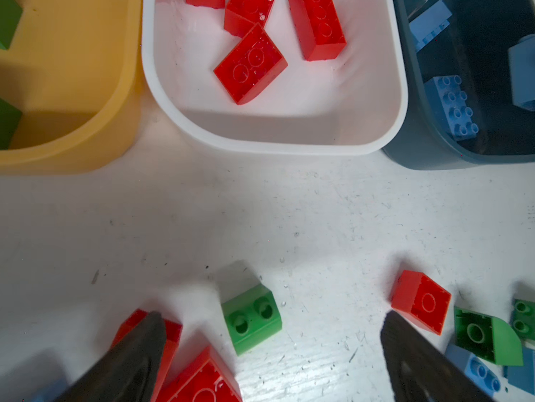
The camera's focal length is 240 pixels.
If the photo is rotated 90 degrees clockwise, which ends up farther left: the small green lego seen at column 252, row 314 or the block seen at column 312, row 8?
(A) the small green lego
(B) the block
A

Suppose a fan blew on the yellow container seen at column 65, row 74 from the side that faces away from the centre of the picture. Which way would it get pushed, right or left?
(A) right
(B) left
A

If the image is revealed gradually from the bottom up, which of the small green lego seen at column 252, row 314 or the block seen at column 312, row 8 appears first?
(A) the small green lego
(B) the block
A

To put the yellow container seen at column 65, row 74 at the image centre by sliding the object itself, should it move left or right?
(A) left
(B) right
B

